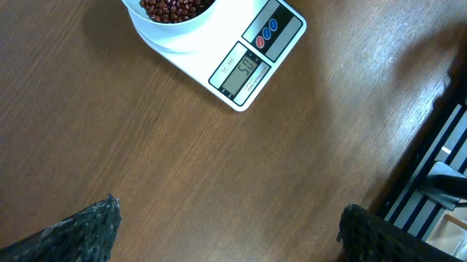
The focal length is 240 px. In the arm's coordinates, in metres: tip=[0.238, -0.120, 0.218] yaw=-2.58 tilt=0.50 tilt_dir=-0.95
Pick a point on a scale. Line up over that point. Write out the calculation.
Scale: pixel (230, 52)
Where the gripper would land: (238, 164)
Error right in the image ≈ -0.012 m
Error up in the image ≈ 0.147 m
Image right, in the arm's axes = (cos(yaw), sin(yaw)) = (cos(-2.58), sin(-2.58)) = (-0.846, -0.533)
Image up, in the arm's axes = (-sin(yaw), cos(yaw)) = (0.533, -0.846)
Move = error right * image right + error up * image up = -0.012 * (-0.846, -0.533) + 0.147 * (0.533, -0.846) = (0.089, -0.118) m
Goal = tip + move = (0.238, -0.120) + (0.089, -0.118) = (0.327, -0.238) m
Distance to move = sqrt(0.089^2 + (-0.118)^2) = 0.148 m
Lined up already (within 0.02 m)? 0.148 >= 0.02, so no
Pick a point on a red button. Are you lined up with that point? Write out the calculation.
Red button: pixel (260, 40)
Where the gripper would land: (238, 164)
Error right in the image ≈ 0.026 m
Error up in the image ≈ 0.164 m
Image right, in the arm's axes = (cos(yaw), sin(yaw)) = (cos(-2.58), sin(-2.58)) = (-0.846, -0.533)
Image up, in the arm's axes = (-sin(yaw), cos(yaw)) = (0.533, -0.846)
Move = error right * image right + error up * image up = 0.026 * (-0.846, -0.533) + 0.164 * (0.533, -0.846) = (0.065, -0.153) m
Goal = tip + move = (0.238, -0.120) + (0.065, -0.153) = (0.303, -0.273) m
Distance to move = sqrt(0.065^2 + (-0.153)^2) = 0.166 m
Lined up (within 0.02 m)? 0.166 >= 0.02, so no
